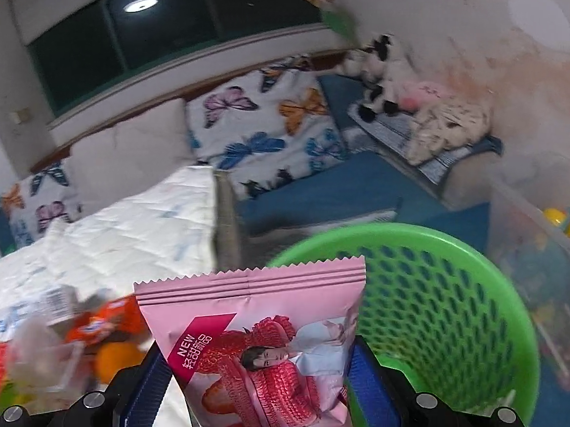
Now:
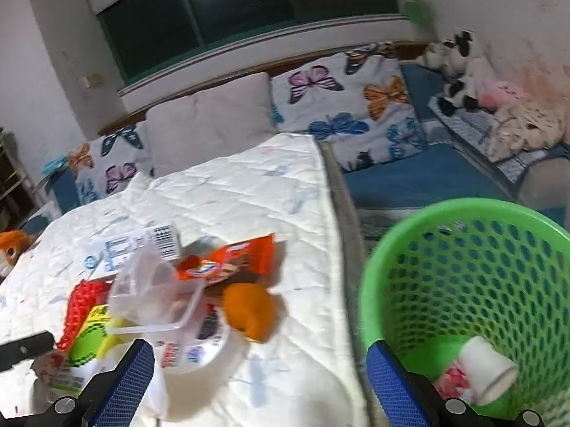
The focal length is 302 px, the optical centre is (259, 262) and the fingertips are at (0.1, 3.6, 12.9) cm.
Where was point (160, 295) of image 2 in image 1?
[47, 360]
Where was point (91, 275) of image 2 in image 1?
[3, 337]
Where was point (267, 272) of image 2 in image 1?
[140, 328]
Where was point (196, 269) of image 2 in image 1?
[87, 326]
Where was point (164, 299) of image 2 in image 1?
[51, 363]
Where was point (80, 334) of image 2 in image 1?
[0, 392]
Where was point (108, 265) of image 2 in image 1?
[14, 328]
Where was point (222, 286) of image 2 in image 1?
[99, 346]
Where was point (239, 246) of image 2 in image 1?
[118, 303]
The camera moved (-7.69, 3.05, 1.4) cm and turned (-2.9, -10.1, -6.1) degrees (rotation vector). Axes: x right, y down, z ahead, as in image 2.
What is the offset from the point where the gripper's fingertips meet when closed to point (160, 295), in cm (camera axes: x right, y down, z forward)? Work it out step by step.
Same point in image 1: (47, 360)
Lens distortion: too large to triangulate
Estimated depth: about 21.1 cm
Right of the camera: about -7.3 cm
Down from the camera: about 2.5 cm
From the fingertips = (right, down, depth) - fingertips = (-7.3, 2.5, 21.1) - (0.1, 3.6, 12.9) = (-7.4, -1.1, 8.2) cm
Would closing now pinch that exact spot? no
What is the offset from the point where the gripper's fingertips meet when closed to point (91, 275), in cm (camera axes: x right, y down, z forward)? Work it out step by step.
Same point in image 1: (3, 337)
Lens distortion: too large to triangulate
Estimated depth: about 28.3 cm
Right of the camera: about -17.8 cm
Down from the camera: about 1.4 cm
From the fingertips = (right, down, depth) - fingertips = (-17.8, 1.4, 28.3) - (0.1, 3.6, 12.9) = (-17.9, -2.2, 15.4) cm
Would closing now pinch that exact spot? no
